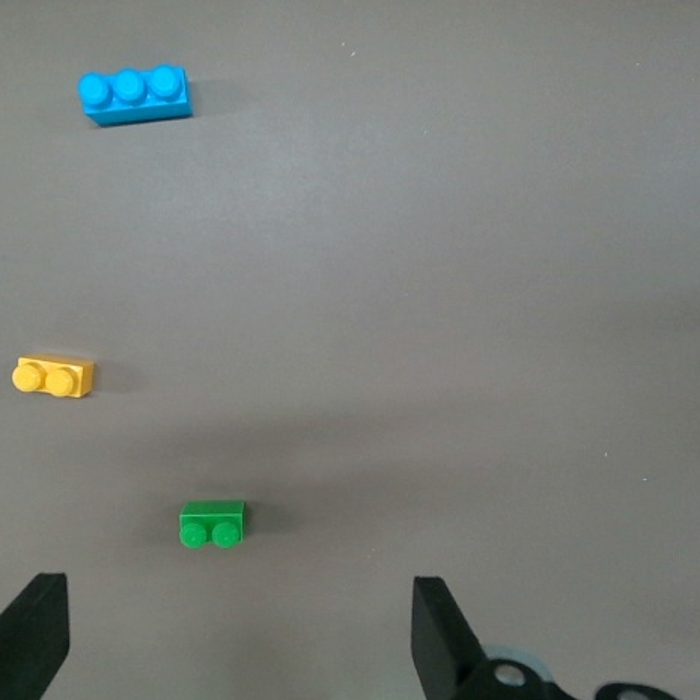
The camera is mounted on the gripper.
Question: If the image were displayed upside down on a monitor, which of the block at [130, 97] or the green two-stud brick at [203, 520] would a viewer see further down the screen?
Answer: the block

Question: Which has less clearance from the photo's top edge, the block at [130, 97] or the green two-stud brick at [203, 520]?
Answer: the block

